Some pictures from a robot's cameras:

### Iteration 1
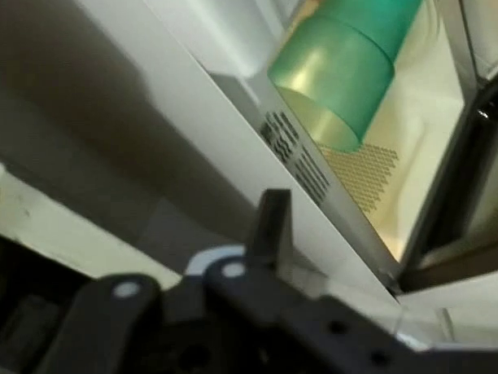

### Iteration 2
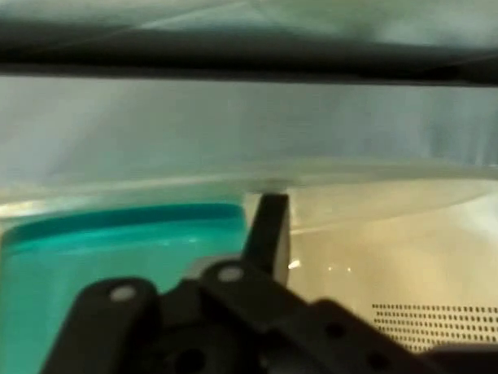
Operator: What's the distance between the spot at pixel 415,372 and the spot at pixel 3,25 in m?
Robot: ~0.149 metres
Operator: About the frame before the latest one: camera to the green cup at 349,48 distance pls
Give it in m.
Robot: ~0.402 metres
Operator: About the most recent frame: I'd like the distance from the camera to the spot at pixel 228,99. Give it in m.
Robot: ~0.181 metres
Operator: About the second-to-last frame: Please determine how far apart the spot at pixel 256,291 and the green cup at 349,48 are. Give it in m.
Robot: ~0.320 metres
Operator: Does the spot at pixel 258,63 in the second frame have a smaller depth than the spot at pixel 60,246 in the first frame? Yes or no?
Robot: yes
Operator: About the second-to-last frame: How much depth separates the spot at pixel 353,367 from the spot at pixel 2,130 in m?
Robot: ~0.488 metres
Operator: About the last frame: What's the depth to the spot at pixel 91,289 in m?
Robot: ~0.114 metres
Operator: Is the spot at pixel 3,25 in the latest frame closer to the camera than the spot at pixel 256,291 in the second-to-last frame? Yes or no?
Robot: no
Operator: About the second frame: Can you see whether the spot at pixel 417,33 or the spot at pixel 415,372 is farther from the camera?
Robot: the spot at pixel 417,33
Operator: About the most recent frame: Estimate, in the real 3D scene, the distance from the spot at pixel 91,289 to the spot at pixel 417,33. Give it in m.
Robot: ~0.147 metres
